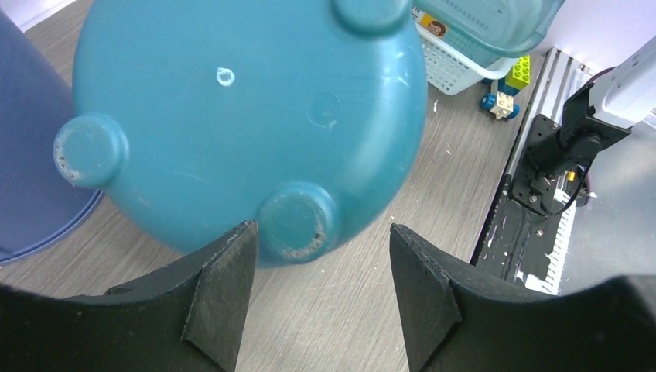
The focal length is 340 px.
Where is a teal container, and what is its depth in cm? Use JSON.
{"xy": [249, 98], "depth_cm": 15.8}
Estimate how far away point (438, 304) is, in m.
0.084
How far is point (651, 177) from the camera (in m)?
0.621
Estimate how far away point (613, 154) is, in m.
0.623
